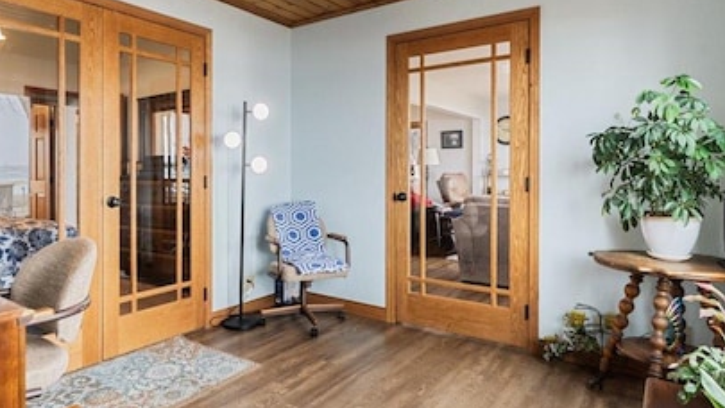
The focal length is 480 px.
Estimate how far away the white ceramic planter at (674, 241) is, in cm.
234.4
